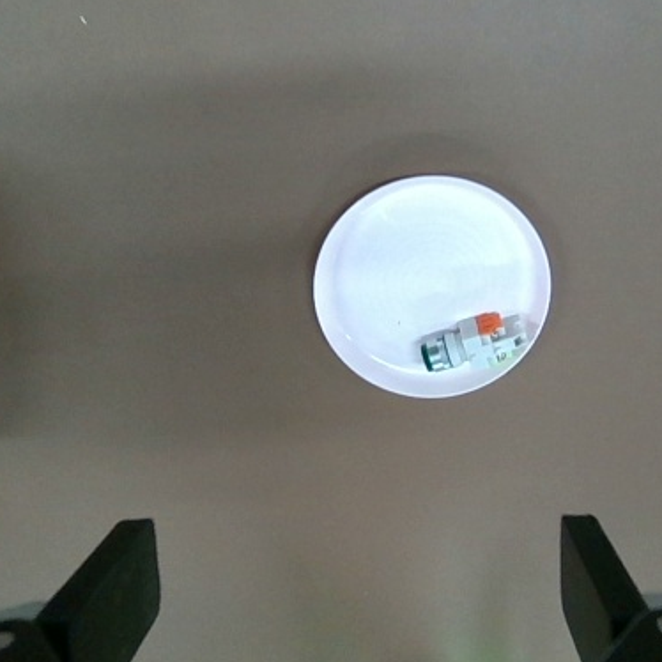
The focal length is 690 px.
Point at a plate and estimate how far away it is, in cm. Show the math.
Pixel: (400, 271)
Edges: (314, 286), (551, 286)
Size in pixels = 551 - 314 = 237 px
Real size ≈ 18.7 cm
Distance = focal length × real size / size in pixels = 690 × 18.7 / 237 = 54.4 cm
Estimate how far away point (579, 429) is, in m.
0.59
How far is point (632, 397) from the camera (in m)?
0.58
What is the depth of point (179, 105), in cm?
50.5
